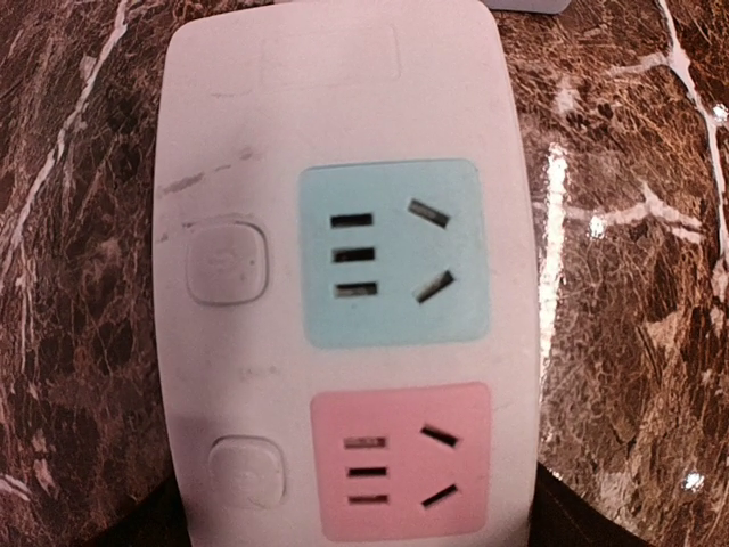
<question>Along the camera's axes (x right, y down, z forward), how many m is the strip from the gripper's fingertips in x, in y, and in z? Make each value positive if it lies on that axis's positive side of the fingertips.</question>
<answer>(-0.028, -0.081, -0.021)</answer>
